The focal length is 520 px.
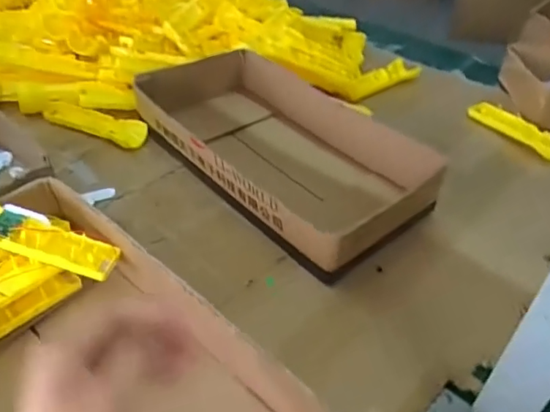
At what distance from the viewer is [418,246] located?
627mm

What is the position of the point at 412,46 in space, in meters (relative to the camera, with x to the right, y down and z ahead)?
(0.280, -0.326, 1.057)

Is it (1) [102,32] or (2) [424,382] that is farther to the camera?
(1) [102,32]

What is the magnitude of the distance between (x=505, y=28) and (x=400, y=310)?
189.6 centimetres

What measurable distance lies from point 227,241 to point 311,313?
138mm

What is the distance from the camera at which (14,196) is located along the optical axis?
0.555 m

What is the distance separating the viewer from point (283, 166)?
2.376 ft

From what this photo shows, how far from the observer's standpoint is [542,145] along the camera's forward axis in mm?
740

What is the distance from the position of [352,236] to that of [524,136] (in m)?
0.385

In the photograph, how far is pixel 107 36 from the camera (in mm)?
888

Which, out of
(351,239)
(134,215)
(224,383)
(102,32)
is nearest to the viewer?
(224,383)

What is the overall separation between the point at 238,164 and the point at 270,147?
0.211ft

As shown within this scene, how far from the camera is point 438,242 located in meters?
0.629

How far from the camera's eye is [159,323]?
332mm

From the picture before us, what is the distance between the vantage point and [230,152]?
2.432 feet

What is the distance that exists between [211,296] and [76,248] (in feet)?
0.479

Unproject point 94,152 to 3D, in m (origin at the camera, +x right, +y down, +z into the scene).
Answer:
(-0.253, -0.075, 0.727)

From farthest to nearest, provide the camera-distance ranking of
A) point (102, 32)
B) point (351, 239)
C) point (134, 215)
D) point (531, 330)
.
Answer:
point (102, 32) → point (134, 215) → point (351, 239) → point (531, 330)

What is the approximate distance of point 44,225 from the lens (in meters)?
0.520

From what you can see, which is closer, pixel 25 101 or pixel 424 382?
pixel 424 382

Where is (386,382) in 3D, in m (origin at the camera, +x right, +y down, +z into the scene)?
(0.107, 0.170, 0.497)

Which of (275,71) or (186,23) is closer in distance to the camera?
(275,71)

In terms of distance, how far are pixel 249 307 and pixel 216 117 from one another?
1.221ft
